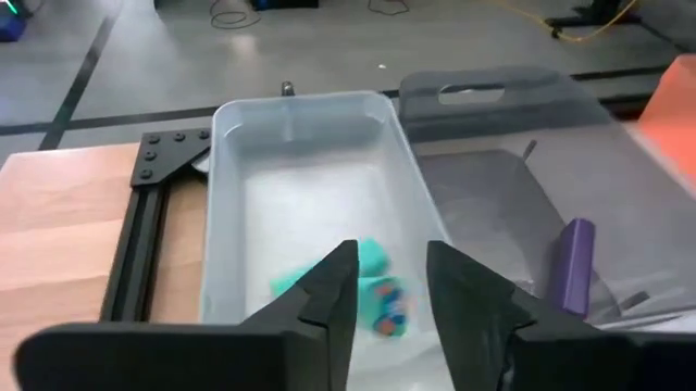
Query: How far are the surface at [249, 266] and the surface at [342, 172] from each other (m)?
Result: 0.112
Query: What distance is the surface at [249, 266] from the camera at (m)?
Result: 0.247
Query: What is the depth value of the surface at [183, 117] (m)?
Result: 1.672
